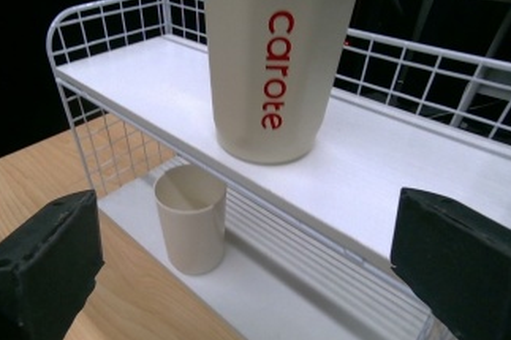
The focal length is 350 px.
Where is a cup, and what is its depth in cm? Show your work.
Position in the image: (190, 192)
Opposite edges: (160, 219), (223, 219)
Size in pixels = 223 - 160 = 63 px
Actual size ~ 6.0 cm
Distance = focal length * actual size / size in pixels = 350 * 6.0 / 63 = 33.3 cm
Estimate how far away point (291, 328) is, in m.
0.33
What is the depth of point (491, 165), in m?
0.23
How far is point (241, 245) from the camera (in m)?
0.40
